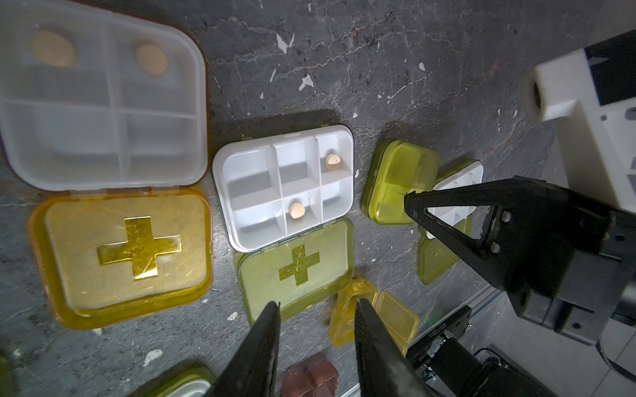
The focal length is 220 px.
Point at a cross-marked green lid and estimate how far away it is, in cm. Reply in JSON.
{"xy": [294, 273], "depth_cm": 18.1}
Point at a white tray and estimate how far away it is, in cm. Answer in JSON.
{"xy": [268, 172], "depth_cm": 13.7}
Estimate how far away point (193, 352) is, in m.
0.161
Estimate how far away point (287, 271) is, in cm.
17.6
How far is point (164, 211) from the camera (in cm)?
12.0
